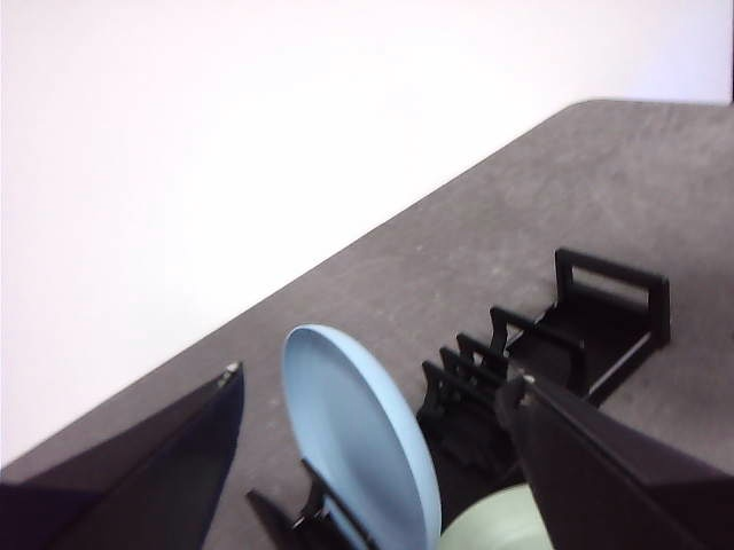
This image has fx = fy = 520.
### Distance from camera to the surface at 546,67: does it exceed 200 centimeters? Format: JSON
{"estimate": false}

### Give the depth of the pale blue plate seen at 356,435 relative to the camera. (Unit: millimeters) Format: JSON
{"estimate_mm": 427}

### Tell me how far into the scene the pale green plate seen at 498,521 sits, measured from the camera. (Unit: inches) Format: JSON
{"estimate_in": 16.1}

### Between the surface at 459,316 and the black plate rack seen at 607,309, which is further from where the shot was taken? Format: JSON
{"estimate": "surface at 459,316"}

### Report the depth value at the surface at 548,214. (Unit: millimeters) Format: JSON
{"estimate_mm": 755}

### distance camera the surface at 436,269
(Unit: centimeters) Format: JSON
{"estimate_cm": 73.3}

